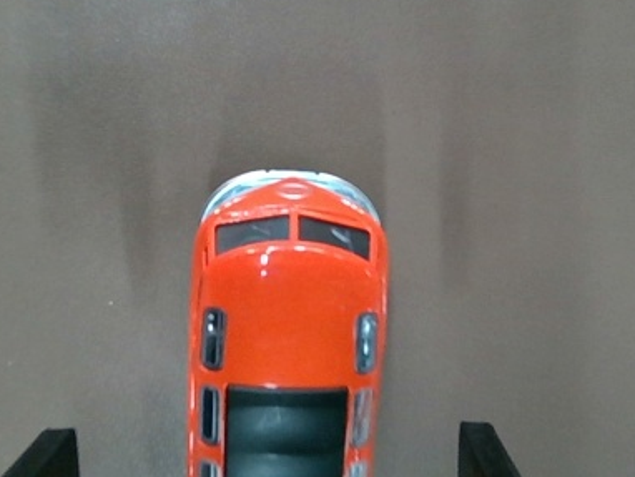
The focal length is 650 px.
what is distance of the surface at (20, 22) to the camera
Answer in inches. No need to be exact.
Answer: Somewhere near 7 in.
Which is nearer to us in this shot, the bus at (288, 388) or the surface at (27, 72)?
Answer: Pretty sure it's the bus at (288, 388).
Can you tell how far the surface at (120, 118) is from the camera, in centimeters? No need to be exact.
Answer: Looks like 19 cm.
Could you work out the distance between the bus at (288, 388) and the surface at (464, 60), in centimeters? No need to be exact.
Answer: Estimated: 11 cm.
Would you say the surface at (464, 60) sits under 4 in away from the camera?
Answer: no
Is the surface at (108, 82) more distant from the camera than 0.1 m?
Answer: yes
